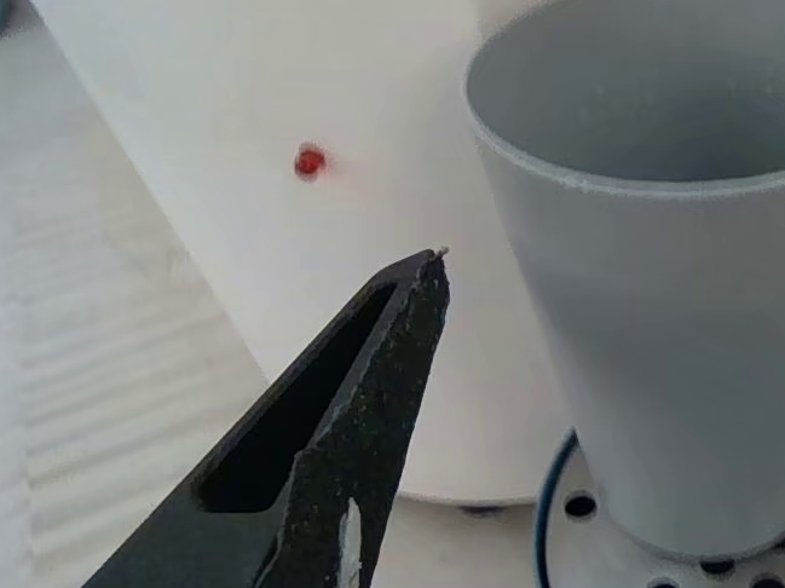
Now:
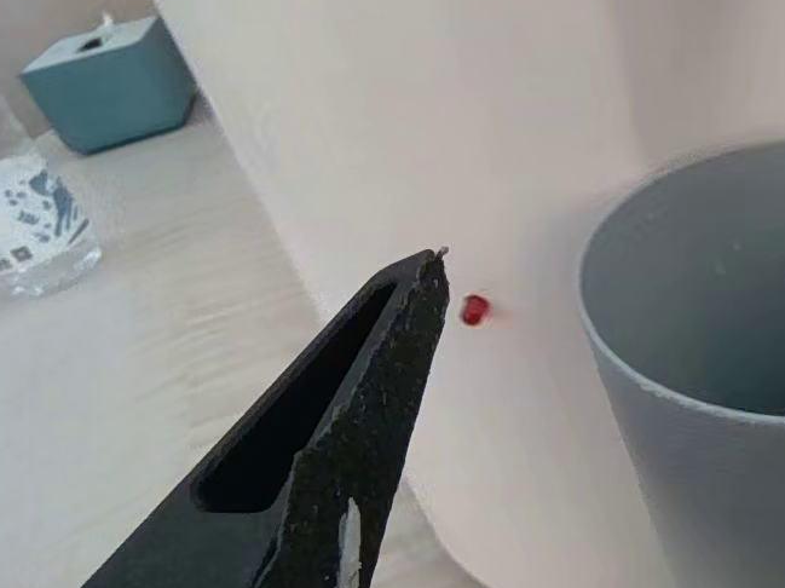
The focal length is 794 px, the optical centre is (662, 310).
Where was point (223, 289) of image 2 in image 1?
[56, 205]
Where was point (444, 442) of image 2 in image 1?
[294, 318]
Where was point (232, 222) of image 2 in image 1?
[64, 135]
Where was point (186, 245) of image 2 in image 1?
[10, 159]
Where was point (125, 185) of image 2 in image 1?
out of view
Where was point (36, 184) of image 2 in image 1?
out of view
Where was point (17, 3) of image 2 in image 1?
out of view
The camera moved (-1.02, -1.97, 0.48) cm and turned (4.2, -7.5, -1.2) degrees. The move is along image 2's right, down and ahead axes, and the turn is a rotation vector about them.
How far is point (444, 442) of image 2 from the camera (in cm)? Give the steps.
Same point in image 1: (294, 318)
Lens distortion: small
Corrected for the turn = (294, 318) rotated by (-4.2, 7.5, 1.2) degrees = (412, 368)
Disparity in y = 368 − 442 = -74 px
Pixels from centre = 368 − 310 = 58 px
Depth = (focal length × move down − pixels from centre × move ahead) ÷ disparity = (794 × (-1.97) − 58 × 0.48) ÷ (-74) = (-1564.18 − 27.84) ÷ (-74) = -1592.02 ÷ (-74) = 21.5 cm
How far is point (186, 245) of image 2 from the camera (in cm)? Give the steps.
Same point in image 1: (10, 159)
Lens distortion: small
Corrected for the turn = (10, 159) rotated by (-4.2, 7.5, 1.2) degrees = (176, 218)
Disparity in y = 218 − 245 = -27 px
Pixels from centre = 218 − 310 = -92 px
Depth = (focal length × move down − pixels from centre × move ahead) ÷ disparity = (794 × (-1.97) − (-92) × 0.48) ÷ (-27) = (-1564.18 − (-44.16)) ÷ (-27) = -1520.02 ÷ (-27) = 56.3 cm
